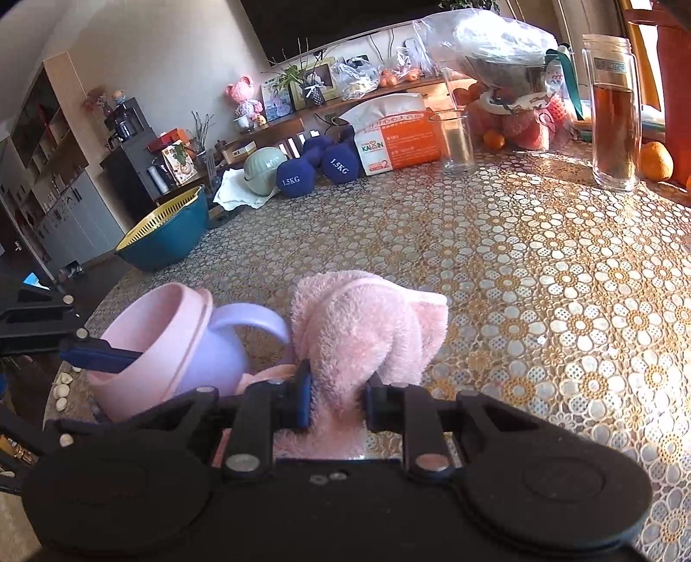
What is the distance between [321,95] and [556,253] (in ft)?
5.876

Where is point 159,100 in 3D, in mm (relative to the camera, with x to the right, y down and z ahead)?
(-1408, -1512, 1891)

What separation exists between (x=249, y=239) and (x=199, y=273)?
8.5 cm

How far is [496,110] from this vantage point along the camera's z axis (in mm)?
355

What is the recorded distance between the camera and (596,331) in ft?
0.511

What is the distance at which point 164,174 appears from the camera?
82.36 inches

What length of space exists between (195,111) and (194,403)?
251.5 centimetres

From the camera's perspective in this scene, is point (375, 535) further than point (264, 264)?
No

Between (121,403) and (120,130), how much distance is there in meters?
2.822

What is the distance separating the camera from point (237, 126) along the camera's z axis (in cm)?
180.4

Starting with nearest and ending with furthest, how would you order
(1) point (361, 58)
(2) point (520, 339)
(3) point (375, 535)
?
(3) point (375, 535) < (2) point (520, 339) < (1) point (361, 58)

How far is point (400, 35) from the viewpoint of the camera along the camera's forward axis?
1327mm

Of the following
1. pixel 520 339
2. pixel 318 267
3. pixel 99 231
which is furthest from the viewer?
pixel 99 231

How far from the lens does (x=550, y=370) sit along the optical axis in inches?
6.07

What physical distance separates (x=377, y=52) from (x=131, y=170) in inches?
78.30

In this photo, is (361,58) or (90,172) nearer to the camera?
(361,58)

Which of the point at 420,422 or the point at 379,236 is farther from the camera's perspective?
the point at 379,236

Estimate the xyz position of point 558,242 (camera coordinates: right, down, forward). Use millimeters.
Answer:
(185, -44, 224)

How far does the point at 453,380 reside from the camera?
0.177 metres

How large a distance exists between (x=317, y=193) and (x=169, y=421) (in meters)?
0.451

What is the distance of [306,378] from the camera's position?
4.34 inches

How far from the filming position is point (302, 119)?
1.710m

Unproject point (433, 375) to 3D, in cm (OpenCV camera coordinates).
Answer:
(5.7, 4.9, 18.5)
